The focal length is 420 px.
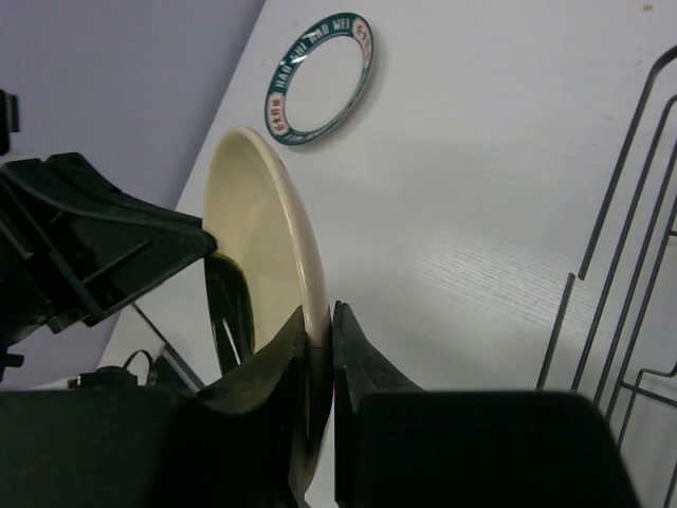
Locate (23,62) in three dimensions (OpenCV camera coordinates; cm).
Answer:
(-45.1, -27.6, 58.7)

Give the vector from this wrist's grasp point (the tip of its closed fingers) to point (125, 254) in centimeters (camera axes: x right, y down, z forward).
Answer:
(-11.8, -2.1, 8.9)

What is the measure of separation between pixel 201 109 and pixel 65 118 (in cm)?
22.3

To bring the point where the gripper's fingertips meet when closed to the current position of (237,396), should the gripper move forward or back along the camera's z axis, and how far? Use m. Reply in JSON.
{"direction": "back", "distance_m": 0.078}

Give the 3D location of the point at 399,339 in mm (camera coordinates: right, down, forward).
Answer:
(58, 82, 417)

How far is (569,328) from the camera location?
0.33 metres

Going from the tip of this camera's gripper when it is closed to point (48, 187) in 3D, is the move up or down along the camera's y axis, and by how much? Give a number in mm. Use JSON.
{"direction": "up", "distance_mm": 57}

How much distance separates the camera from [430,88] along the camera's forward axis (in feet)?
1.55

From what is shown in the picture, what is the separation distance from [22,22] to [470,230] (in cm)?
66.1

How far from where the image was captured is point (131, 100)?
0.69m

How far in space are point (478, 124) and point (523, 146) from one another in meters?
0.06

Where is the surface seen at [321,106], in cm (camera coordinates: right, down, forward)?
(-2.7, -20.7, 57.5)

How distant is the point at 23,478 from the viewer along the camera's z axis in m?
0.03

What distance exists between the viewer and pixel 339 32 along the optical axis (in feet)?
1.91

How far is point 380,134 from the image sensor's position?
50.2 centimetres

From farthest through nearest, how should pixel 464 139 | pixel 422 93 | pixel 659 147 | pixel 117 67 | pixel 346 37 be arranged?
pixel 117 67
pixel 346 37
pixel 422 93
pixel 464 139
pixel 659 147

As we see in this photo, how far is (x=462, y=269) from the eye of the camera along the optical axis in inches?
15.49

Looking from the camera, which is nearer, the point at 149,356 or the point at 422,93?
the point at 422,93

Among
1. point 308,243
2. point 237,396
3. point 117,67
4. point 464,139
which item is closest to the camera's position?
point 237,396

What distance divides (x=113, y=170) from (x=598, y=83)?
70.4 cm

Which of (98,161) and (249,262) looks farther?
(98,161)

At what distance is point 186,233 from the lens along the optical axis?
23.0 cm

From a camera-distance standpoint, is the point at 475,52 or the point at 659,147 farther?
the point at 475,52

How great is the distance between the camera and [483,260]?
0.38 m

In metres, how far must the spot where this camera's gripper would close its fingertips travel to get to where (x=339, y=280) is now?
0.34

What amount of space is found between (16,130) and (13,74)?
455 mm

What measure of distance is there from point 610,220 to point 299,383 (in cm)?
32.3
